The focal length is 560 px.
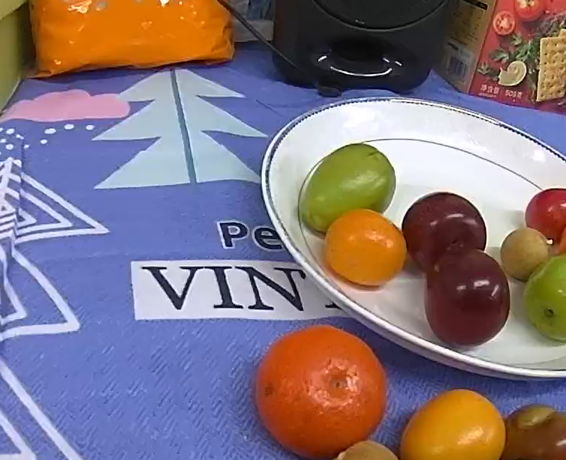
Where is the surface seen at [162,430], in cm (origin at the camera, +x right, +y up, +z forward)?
(-3.8, -5.9, 16.0)

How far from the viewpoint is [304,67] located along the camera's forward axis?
1.255 feet

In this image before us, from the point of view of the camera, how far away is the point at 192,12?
36.7 cm

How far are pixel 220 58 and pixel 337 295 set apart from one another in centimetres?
25.8

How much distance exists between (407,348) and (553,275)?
0.076 m

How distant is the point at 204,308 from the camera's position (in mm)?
206

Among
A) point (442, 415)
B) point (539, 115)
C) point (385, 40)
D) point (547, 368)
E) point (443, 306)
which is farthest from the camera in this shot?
point (539, 115)

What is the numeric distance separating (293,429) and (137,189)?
156 mm

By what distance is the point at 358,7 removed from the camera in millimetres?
356

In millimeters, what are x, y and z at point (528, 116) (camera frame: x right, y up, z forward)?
(191, 98, 411)

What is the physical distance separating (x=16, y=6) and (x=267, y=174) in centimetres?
22.8

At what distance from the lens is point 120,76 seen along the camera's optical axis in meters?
0.372

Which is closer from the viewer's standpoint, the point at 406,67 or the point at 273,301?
the point at 273,301

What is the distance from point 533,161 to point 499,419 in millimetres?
203

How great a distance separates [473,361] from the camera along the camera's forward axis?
175 mm

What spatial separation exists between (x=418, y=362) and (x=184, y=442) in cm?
9.1

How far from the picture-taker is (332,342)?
165mm

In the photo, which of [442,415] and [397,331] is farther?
[397,331]

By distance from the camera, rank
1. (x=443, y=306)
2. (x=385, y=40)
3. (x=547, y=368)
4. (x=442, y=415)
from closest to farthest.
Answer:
(x=442, y=415) → (x=547, y=368) → (x=443, y=306) → (x=385, y=40)

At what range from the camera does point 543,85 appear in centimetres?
41.8

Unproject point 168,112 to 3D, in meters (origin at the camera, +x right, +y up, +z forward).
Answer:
(-0.071, 0.074, 0.333)

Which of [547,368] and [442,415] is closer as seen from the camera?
[442,415]

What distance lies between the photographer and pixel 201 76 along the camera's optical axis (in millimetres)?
381
